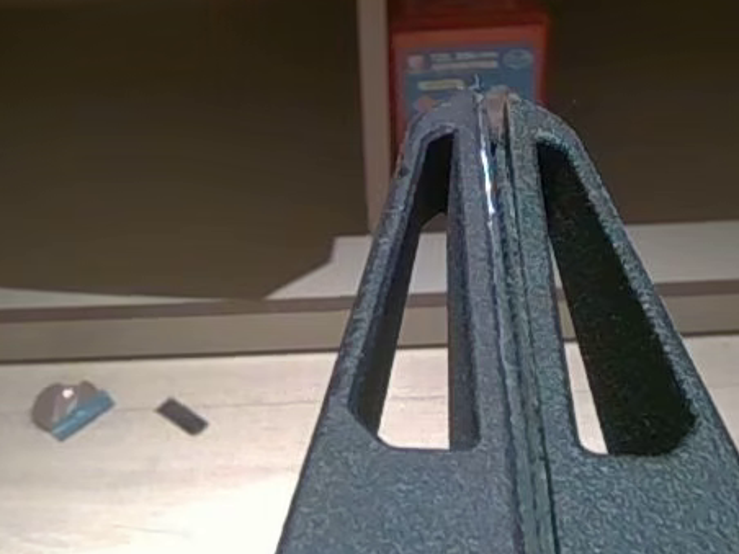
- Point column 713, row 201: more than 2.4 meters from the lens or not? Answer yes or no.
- no
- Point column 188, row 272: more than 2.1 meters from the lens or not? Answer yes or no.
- no
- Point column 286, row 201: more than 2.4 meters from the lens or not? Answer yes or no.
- no
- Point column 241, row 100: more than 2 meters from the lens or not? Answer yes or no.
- no
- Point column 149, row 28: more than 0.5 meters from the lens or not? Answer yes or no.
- yes
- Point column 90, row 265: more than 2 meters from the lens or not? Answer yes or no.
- no
